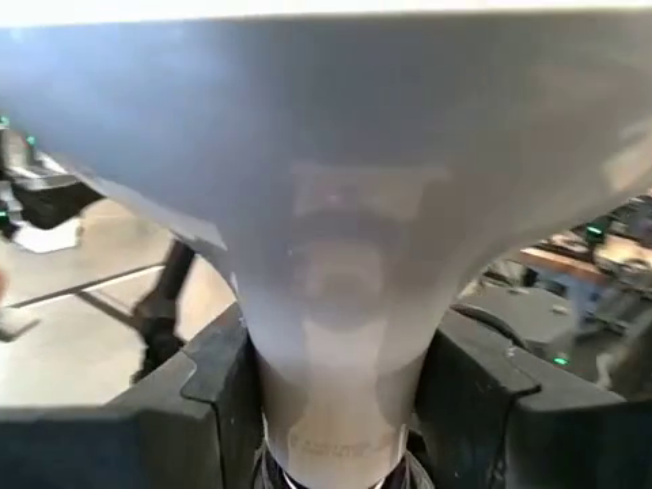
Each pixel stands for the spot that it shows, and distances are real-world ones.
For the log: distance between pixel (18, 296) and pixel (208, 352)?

274.1 cm.

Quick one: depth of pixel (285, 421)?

8.6 cm.

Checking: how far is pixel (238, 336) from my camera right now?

7.9 cm.

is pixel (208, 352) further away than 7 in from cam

No.

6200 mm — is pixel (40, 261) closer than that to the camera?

Yes.

